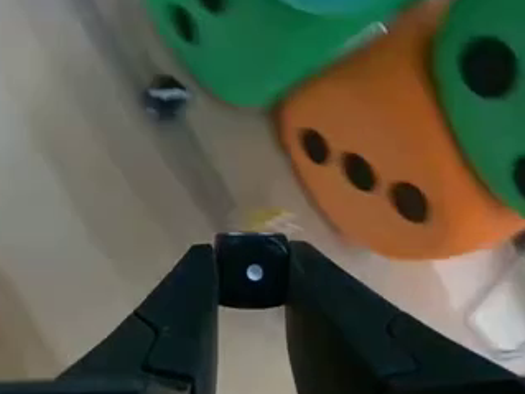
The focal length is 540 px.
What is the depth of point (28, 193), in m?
0.20
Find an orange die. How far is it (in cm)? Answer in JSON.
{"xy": [394, 185], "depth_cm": 18.4}
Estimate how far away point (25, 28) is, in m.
0.21
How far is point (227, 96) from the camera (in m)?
0.21
